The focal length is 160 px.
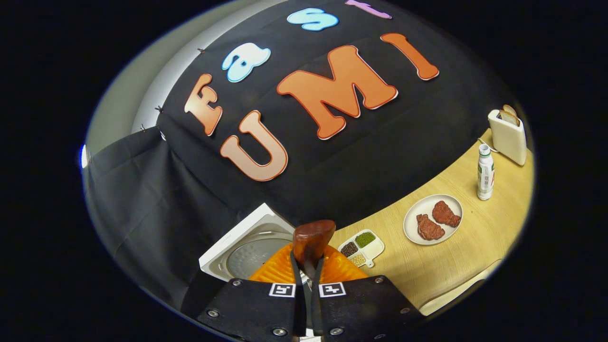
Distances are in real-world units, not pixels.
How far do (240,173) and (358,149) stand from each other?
0.57 meters

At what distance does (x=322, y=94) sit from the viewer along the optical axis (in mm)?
478

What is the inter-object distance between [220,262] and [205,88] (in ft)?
2.67

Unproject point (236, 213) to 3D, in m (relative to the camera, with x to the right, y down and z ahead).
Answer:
(-0.422, 0.274, 0.809)

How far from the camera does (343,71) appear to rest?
42.0 cm

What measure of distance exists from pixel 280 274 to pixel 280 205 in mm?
704

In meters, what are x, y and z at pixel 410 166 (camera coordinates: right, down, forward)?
(0.452, -0.033, 0.547)

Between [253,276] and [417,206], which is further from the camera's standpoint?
[417,206]

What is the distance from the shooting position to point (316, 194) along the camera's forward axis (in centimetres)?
69.0

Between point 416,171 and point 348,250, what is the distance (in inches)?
18.93

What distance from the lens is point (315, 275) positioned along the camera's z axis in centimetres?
8.0

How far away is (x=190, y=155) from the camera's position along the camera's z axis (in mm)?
698

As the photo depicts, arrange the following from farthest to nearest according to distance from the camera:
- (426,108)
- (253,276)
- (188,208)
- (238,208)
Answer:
1. (238,208)
2. (188,208)
3. (426,108)
4. (253,276)

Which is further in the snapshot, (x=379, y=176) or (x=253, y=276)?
(x=379, y=176)

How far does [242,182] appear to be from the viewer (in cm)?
73.8

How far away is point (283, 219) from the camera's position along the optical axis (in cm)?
24.7

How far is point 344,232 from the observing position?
0.63 m

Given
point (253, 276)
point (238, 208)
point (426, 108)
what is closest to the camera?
point (253, 276)

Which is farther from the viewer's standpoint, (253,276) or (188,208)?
(188,208)

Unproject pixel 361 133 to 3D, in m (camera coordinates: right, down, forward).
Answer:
(0.207, -0.173, 0.527)

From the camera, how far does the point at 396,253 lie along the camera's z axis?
0.35 metres

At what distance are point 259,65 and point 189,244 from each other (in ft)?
3.17

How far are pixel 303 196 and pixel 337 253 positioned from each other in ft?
1.98
